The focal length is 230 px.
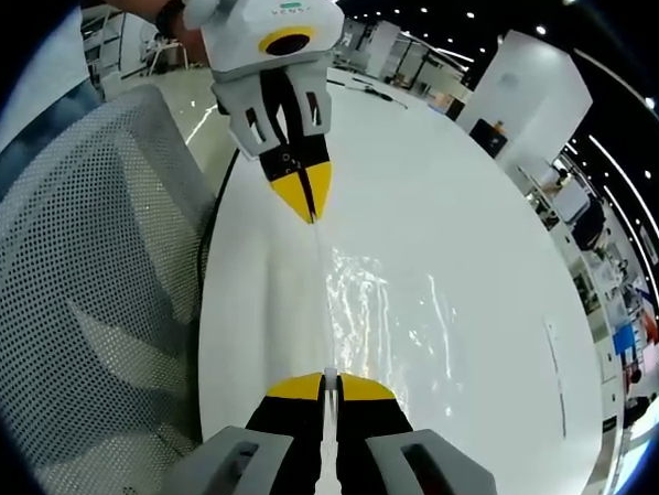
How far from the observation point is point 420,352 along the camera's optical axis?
210 millimetres

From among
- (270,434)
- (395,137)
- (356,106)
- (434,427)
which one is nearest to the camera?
(270,434)

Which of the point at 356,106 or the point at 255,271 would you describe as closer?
the point at 255,271

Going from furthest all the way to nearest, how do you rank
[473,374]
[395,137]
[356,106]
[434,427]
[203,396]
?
[356,106], [395,137], [473,374], [434,427], [203,396]

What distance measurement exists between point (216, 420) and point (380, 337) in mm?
165

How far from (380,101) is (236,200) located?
0.82 metres

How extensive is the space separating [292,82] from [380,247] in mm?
207

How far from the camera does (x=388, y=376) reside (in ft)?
0.61

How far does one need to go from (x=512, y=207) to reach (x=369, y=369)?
787 millimetres

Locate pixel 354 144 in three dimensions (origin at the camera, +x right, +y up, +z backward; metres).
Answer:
(0.050, 0.207, -0.437)

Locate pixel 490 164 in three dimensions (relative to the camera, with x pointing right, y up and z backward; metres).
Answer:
(0.774, 0.410, -0.876)

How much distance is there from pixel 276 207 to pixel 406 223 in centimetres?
18.5

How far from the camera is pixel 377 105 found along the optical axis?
2.392ft

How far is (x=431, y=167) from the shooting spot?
1.664 feet

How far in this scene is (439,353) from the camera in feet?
0.71

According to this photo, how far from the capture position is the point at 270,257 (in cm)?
22.7

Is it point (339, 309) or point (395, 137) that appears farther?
point (395, 137)

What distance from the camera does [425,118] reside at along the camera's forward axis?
2.948 feet

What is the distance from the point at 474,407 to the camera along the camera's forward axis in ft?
0.60

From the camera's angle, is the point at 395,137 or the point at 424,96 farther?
the point at 424,96

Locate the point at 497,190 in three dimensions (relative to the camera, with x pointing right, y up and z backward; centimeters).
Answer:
(58.9, 21.0, -64.8)

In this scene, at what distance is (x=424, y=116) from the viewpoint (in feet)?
3.06

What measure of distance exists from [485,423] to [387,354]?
0.565 ft
